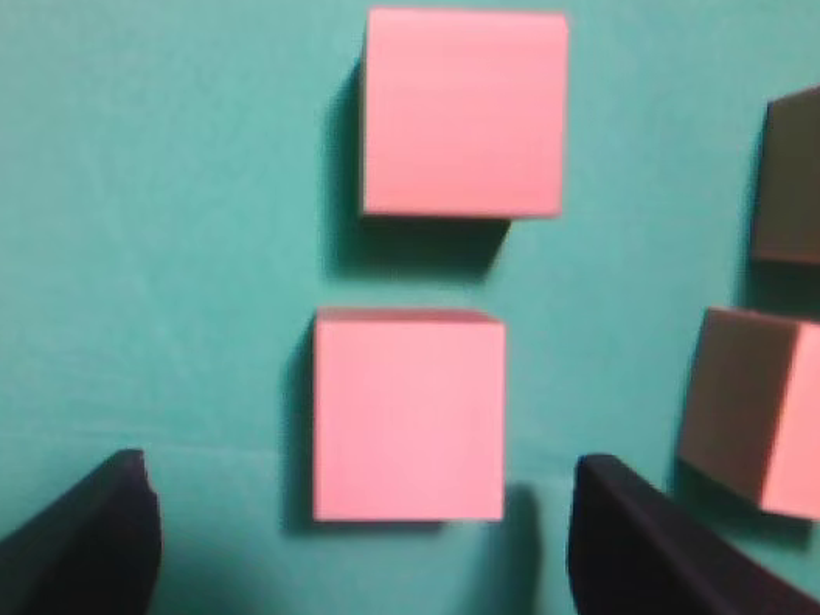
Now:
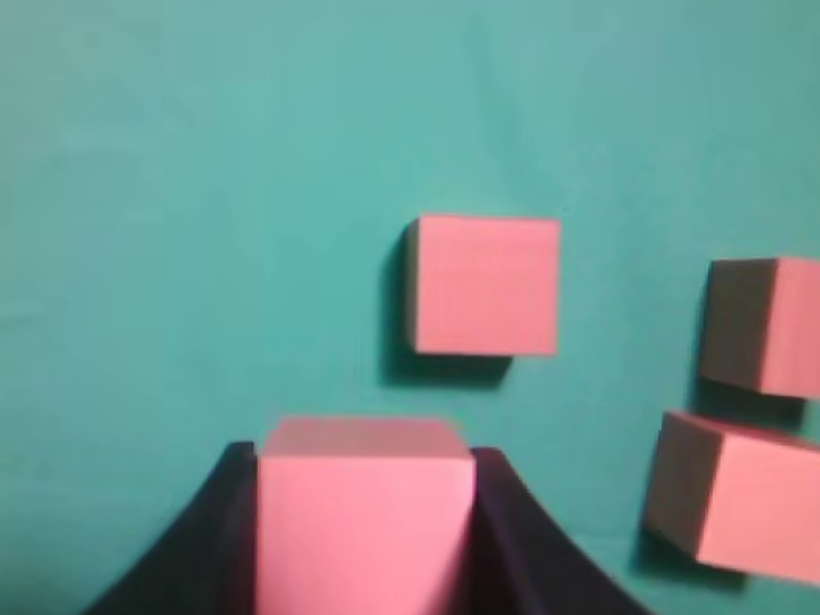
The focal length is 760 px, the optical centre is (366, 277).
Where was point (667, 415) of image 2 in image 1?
[710, 313]
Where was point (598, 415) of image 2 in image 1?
[617, 315]
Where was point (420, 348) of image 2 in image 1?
[369, 208]
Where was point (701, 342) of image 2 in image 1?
[755, 215]
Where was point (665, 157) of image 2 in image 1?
out of view
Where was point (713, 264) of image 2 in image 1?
[770, 106]
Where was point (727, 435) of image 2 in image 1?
[804, 327]
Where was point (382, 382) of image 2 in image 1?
[330, 274]
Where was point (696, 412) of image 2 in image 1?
[748, 307]
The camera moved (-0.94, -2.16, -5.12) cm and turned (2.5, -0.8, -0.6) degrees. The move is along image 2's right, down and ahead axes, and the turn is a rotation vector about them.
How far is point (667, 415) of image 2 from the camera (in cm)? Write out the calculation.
In image 1: (710, 313)
Lens distortion: small
Without the rotation = (710, 313) rotated by (-2.5, 0.8, 0.6) degrees = (723, 350)
Parallax in y = 350 - 415 = -65 px
Pixels from centre = 350 - 277 = 73 px
Depth = (focal length * move down - pixels from centre * move ahead) / parallax = (760 * (-2.16) - 73 * (-5.12)) / (-65) = (-1641.6 - (-373.76)) / (-65) = -1267.84 / (-65) = 19.5 cm
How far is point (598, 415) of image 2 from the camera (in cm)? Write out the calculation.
In image 1: (617, 315)
Lens distortion: small
Without the rotation = (617, 315) rotated by (-2.5, 0.8, 0.6) degrees = (629, 351)
Parallax in y = 351 - 415 = -64 px
Pixels from centre = 351 - 277 = 74 px
Depth = (focal length * move down - pixels from centre * move ahead) / parallax = (760 * (-2.16) - 74 * (-5.12)) / (-64) = (-1641.6 - (-378.88)) / (-64) = -1262.72 / (-64) = 19.7 cm
